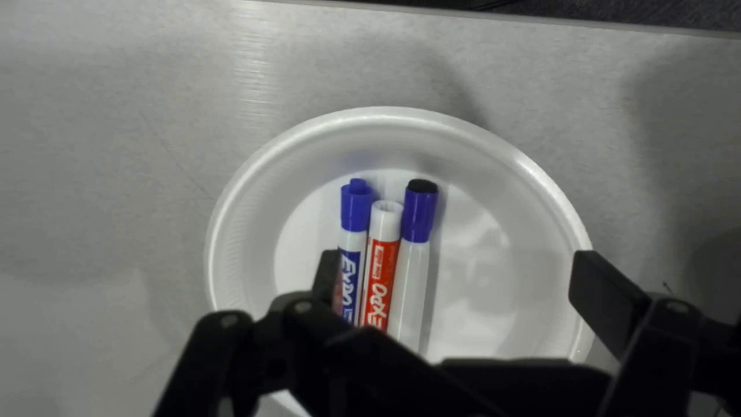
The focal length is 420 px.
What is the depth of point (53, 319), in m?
0.329
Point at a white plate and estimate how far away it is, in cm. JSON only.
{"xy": [244, 174], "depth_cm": 22.9}
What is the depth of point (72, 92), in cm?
25.3
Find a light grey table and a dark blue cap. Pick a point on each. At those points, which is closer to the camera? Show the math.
Light grey table: pixel (116, 116), depth ≈ 25.5 cm
Dark blue cap: pixel (419, 215), depth ≈ 22.6 cm
Comparison: 22.6 < 25.5
Closer to the camera: dark blue cap
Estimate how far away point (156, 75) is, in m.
0.241
